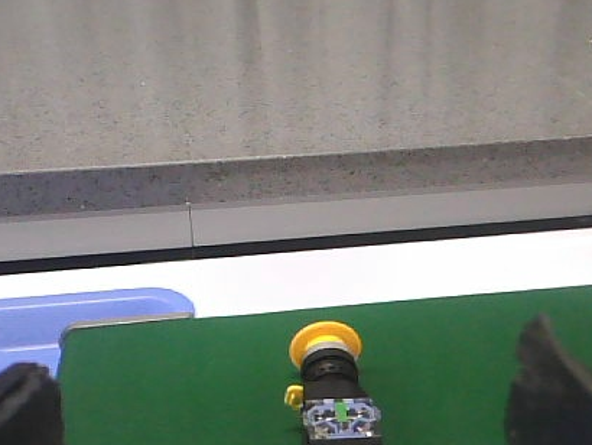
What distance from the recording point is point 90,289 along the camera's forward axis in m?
0.581

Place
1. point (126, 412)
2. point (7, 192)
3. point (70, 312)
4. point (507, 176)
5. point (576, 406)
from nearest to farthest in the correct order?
point (576, 406), point (126, 412), point (70, 312), point (7, 192), point (507, 176)

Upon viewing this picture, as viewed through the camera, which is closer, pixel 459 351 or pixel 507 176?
pixel 459 351

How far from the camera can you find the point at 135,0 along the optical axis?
1.034m

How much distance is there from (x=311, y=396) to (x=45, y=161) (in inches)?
13.27

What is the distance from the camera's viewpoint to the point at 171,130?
62.3 centimetres

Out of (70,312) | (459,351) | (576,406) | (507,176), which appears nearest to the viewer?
(576,406)

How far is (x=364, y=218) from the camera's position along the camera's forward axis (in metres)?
0.626

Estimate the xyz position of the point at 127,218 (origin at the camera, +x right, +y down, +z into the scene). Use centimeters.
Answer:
(-14.2, -0.3, 59.4)

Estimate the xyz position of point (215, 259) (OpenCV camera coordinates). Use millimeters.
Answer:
(-70, 32, 618)

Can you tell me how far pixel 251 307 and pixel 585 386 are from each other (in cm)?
48.0

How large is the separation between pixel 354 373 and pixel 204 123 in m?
0.339

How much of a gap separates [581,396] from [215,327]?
0.354m

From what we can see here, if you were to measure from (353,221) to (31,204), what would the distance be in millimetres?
270

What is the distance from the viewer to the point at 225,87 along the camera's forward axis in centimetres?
71.9

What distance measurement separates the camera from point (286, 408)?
37.1 cm

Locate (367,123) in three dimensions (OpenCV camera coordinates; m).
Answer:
(0.064, -0.088, 0.634)

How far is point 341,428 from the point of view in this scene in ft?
1.056

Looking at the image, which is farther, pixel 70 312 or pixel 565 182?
pixel 565 182

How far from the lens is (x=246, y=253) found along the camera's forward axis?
2.079 ft

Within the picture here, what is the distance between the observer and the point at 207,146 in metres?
0.593

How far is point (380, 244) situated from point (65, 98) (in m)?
0.336

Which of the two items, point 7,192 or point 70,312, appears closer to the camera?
point 70,312
